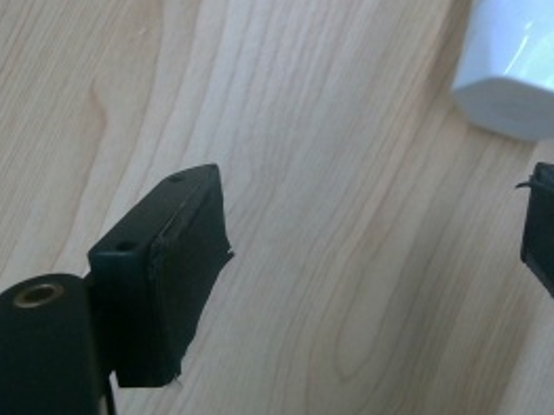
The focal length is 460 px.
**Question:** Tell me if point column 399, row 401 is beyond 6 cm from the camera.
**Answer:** Yes.

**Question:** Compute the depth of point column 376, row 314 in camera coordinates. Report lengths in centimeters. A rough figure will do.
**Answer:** 14 cm.

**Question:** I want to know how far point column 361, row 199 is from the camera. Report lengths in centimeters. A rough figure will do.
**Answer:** 15 cm.

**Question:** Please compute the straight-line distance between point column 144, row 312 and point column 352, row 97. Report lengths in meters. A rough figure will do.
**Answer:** 0.11 m.

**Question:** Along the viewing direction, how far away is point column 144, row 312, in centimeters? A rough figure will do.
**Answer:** 7 cm.

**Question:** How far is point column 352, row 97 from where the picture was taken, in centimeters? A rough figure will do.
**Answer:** 15 cm.

